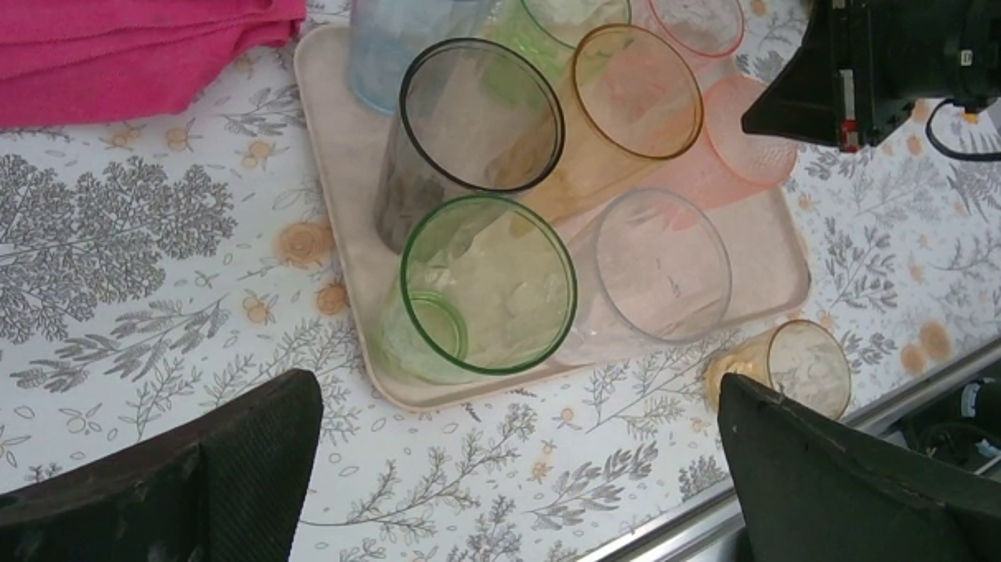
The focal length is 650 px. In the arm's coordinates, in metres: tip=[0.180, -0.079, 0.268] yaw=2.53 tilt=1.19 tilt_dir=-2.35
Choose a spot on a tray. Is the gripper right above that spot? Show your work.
Tray: pixel (347, 132)
Going straight down, the gripper lands at: (360, 450)
Error right in the image ≈ -0.024 m
Error up in the image ≈ 0.207 m
Image right, in the arm's axes = (cos(yaw), sin(yaw)) = (cos(2.53), sin(2.53)) = (-0.819, 0.574)
Image up, in the arm's axes = (-sin(yaw), cos(yaw)) = (-0.574, -0.819)
Move = error right * image right + error up * image up = -0.024 * (-0.819, 0.574) + 0.207 * (-0.574, -0.819) = (-0.099, -0.183) m
Target = tip + move = (0.180, -0.079) + (-0.099, -0.183) = (0.081, -0.262) m
Length of the move = sqrt((-0.099)^2 + (-0.183)^2) = 0.208 m
Lined up (within 0.02 m)? 0.208 >= 0.02, so no
